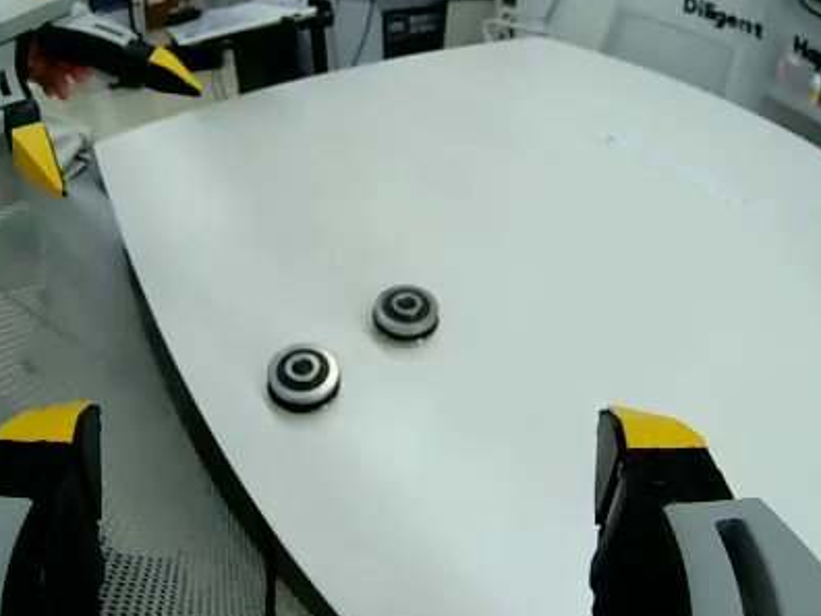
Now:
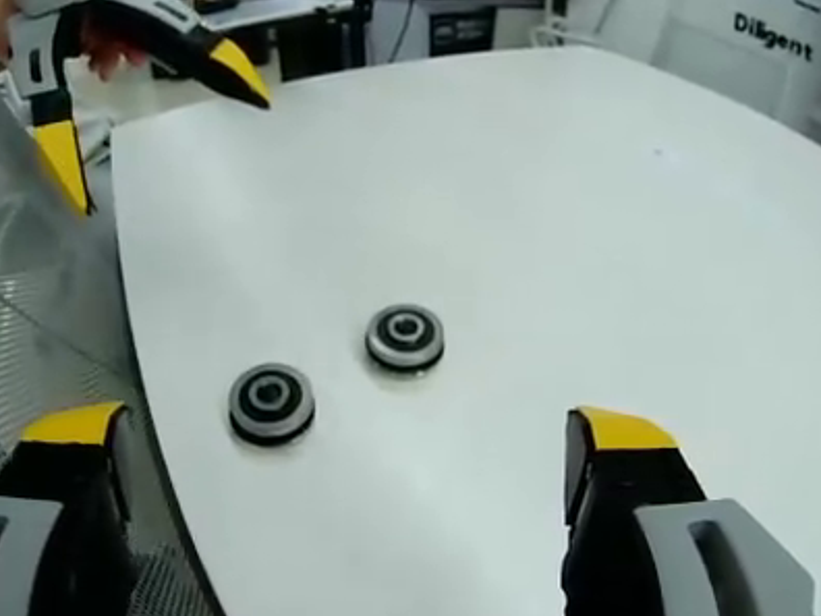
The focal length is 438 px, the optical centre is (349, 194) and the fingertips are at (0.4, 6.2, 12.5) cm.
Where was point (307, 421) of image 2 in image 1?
[335, 389]
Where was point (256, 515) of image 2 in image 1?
[304, 473]
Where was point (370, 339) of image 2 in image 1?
[377, 314]
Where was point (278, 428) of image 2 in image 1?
[312, 396]
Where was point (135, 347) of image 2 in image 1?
[161, 336]
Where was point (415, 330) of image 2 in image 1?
[414, 306]
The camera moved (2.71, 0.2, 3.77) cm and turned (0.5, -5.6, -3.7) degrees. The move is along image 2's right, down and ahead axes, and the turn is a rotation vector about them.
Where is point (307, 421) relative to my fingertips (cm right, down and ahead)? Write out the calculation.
Same point in image 1: (335, 389)
Lens distortion: significant, but it mostly cancels in the depth
Corrected for the turn = (335, 389) rotated by (-0.5, 5.6, 3.7) degrees = (365, 394)
Parallax in x = 365 − 307 = 58 px
Pixels from centre = 365 − 349 = 16 px
Depth = (focal length × move right − pixels from centre × move ahead) ÷ parallax = (438 × 2.71 − 16 × 3.77) ÷ 58 = (1186.98 − 60.32) ÷ 58 = 1126.66 ÷ 58 = 19.4 cm
Right of the camera ≈ -2.1 cm
Down from the camera ≈ 11.1 cm
Offset = (right, down, depth) − fingertips = (-2.1, 11.1, 19.4) − (0.4, 6.2, 12.5) = (-2.5, 4.9, 6.9) cm
Between the fingers? no
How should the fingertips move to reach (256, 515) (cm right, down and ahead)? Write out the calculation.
Same point in image 1: (304, 473)
Lens distortion: too large to triangulate
Depth ≈ 15.2 cm
Right of the camera ≈ -4.1 cm
Down from the camera ≈ 14.1 cm
Offset = (right, down, depth) − fingertips = (-4.1, 14.1, 15.2) − (0.4, 6.2, 12.5) = (-4.5, 7.9, 2.7) cm
Between the fingers? no
